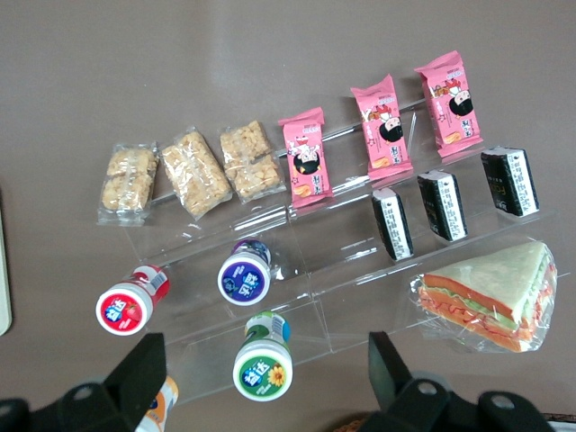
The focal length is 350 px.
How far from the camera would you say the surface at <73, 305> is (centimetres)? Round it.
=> Roughly 55 centimeters.
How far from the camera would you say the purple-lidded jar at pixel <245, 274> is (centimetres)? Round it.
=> Roughly 36 centimeters.
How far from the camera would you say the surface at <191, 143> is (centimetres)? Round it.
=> Roughly 48 centimeters.
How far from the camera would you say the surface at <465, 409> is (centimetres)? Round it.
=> Roughly 9 centimeters.
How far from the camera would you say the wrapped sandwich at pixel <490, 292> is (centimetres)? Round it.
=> Roughly 30 centimeters.
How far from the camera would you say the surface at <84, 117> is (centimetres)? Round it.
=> Roughly 49 centimeters.
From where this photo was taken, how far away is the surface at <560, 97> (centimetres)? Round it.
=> Its depth is about 49 centimeters.
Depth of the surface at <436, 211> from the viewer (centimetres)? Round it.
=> I'd say 38 centimeters.
